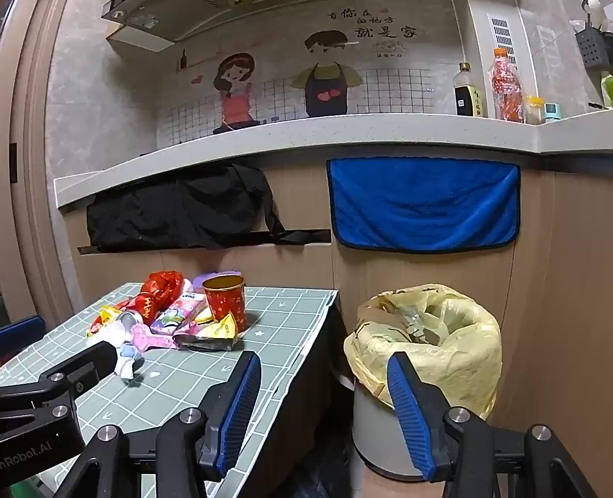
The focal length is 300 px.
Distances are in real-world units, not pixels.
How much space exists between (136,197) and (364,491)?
2.719 ft

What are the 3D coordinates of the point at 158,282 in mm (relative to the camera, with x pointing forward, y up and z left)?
(561, -62, 311)

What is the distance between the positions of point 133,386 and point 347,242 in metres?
0.427

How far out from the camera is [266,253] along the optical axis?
0.612 m

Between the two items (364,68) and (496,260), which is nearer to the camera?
(496,260)

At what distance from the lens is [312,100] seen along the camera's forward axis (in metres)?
1.042

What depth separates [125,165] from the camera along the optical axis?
63.1 cm

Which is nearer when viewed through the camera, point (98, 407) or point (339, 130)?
point (98, 407)

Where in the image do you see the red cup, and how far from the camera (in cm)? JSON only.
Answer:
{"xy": [225, 300], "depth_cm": 42.8}

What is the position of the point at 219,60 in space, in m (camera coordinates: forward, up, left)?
(1.088, 0.854, 0.394)

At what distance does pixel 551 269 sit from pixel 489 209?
161 millimetres

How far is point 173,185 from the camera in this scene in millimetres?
620

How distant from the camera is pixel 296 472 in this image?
1.077 feet

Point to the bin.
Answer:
[425,340]

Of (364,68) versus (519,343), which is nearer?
(519,343)

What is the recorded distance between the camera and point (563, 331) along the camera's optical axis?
326 mm

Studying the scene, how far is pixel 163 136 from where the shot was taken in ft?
4.109

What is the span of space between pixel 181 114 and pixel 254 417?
1.345 meters

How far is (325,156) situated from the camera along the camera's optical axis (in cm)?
52.9
